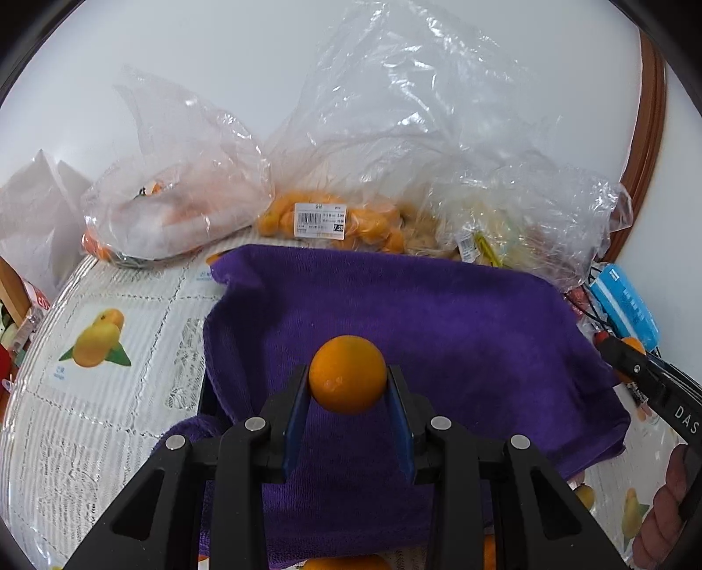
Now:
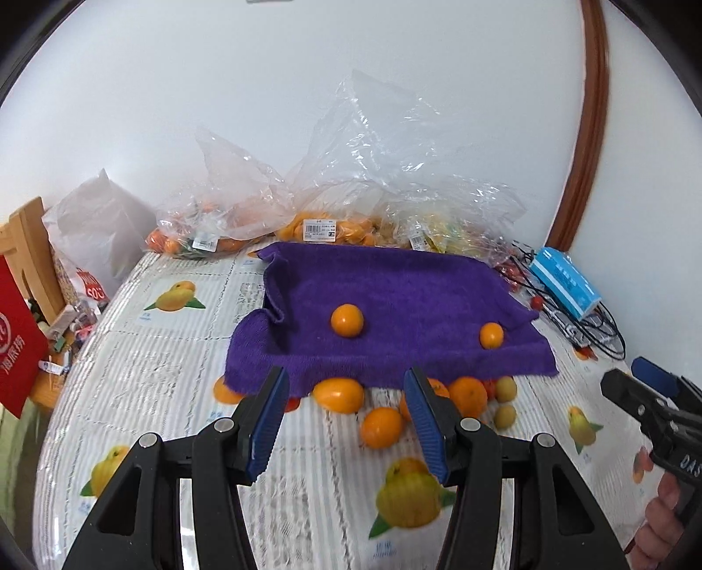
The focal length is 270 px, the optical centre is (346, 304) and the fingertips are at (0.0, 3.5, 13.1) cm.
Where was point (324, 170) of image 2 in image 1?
[330, 114]
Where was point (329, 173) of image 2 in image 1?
[336, 116]
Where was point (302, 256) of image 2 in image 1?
[288, 268]
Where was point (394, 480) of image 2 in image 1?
out of view
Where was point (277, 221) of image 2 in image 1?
[243, 210]
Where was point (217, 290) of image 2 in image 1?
[151, 329]
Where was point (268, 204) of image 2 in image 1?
[227, 182]
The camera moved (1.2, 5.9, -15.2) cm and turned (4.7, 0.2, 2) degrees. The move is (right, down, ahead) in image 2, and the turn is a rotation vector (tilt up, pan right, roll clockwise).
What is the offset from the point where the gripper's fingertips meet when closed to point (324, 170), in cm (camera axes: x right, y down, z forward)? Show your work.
Match in image 1: (330, 114)
Lens distortion: too large to triangulate
Estimated depth ≈ 28.6 cm
Right of the camera ≈ -2.5 cm
Down from the camera ≈ -15.6 cm
Offset = (right, down, depth) - fingertips = (-2.5, -15.6, 28.6) - (0.0, 3.5, 13.1) = (-2.5, -19.1, 15.5) cm
Between the fingers? no
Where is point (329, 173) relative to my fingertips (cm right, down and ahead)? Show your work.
Match in image 1: (336, 116)
Lens distortion: too large to triangulate
Estimated depth ≈ 28.3 cm
Right of the camera ≈ -2.0 cm
Down from the camera ≈ -15.0 cm
Offset = (right, down, depth) - fingertips = (-2.0, -15.0, 28.3) - (0.0, 3.5, 13.1) = (-2.0, -18.5, 15.2) cm
Between the fingers? no
